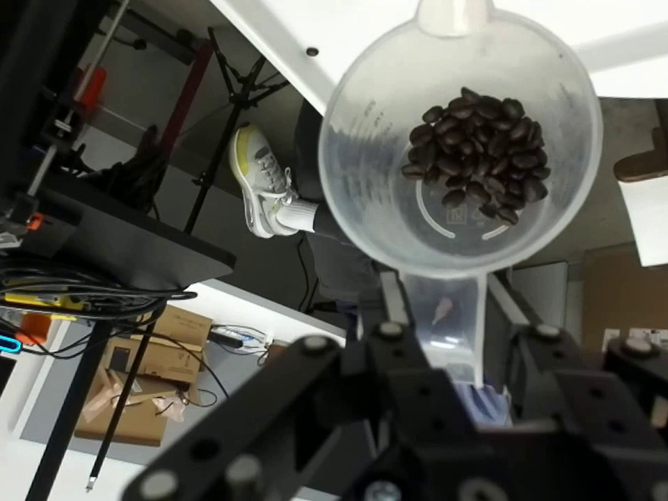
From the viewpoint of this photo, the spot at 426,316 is 162 mm away.
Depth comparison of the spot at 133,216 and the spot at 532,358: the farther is the spot at 133,216.
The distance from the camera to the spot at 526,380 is 117 mm.
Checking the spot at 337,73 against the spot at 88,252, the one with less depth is the spot at 337,73.
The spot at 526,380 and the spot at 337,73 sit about 407 mm from each other.
